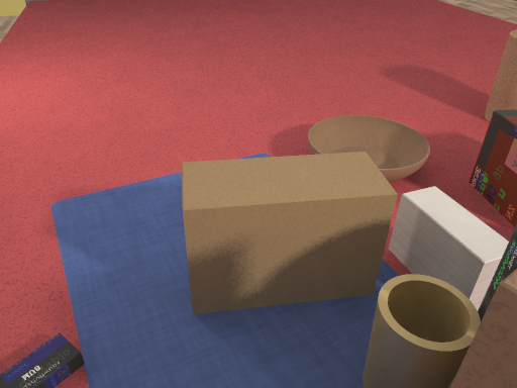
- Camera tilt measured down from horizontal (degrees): 34°
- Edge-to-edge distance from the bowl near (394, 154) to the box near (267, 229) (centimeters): 8.0 cm
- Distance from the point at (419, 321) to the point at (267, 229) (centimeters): 10.6 cm
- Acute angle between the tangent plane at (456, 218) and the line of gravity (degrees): 90°
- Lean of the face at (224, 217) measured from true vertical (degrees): 0°
